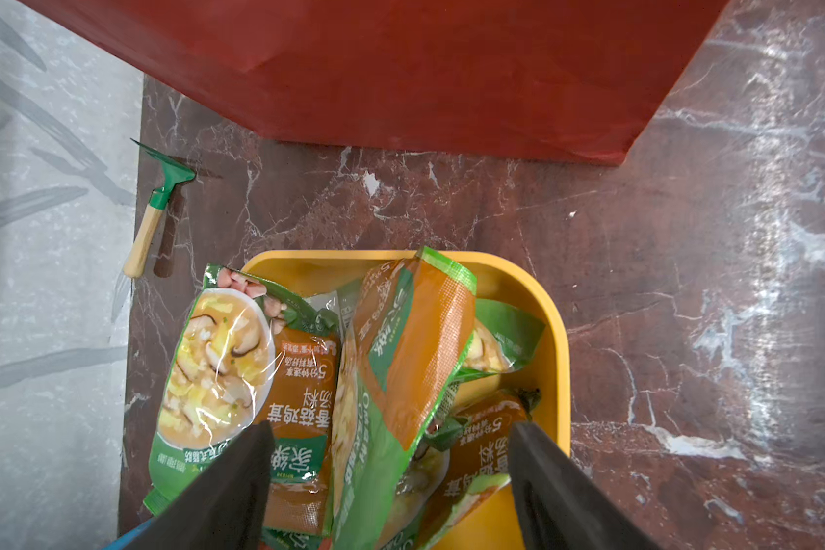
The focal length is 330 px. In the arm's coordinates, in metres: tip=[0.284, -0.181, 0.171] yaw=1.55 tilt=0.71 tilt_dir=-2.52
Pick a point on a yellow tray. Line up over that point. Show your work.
Yellow tray: pixel (552, 317)
Where the gripper would land: (420, 411)
Error right in the image ≈ 0.041 m
Error up in the image ≈ 0.025 m
Image right, in the arm's axes = (cos(yaw), sin(yaw)) = (cos(1.55), sin(1.55)) = (0.021, 1.000)
Image up, in the arm's axes = (-sin(yaw), cos(yaw)) = (-1.000, 0.021)
Move = error right * image right + error up * image up = 0.041 * (0.021, 1.000) + 0.025 * (-1.000, 0.021) = (-0.024, 0.042) m
Goal = tip + move = (0.284, -0.181) + (-0.024, 0.042) = (0.260, -0.139) m
Distance to move = sqrt((-0.024)^2 + 0.042^2) = 0.048 m
Lined up before moving (within 0.02 m)? 0.048 >= 0.02, so no
